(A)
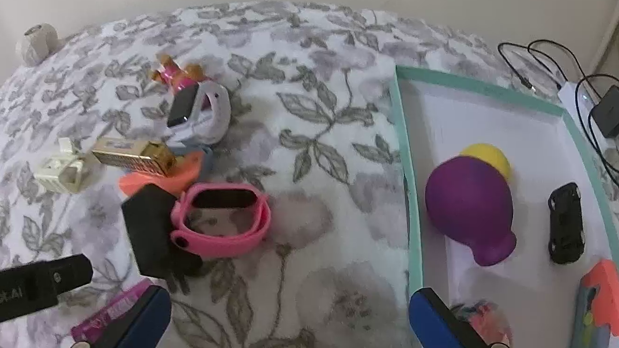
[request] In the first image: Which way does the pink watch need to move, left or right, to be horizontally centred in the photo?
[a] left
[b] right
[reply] b
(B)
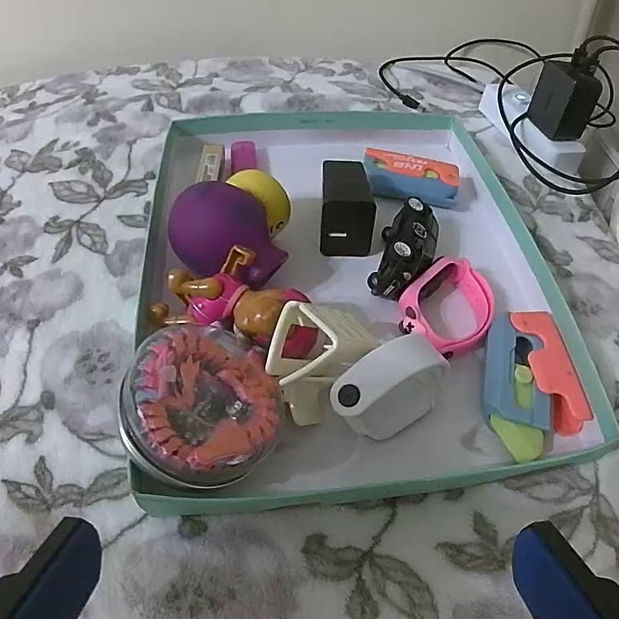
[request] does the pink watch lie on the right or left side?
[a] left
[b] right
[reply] b
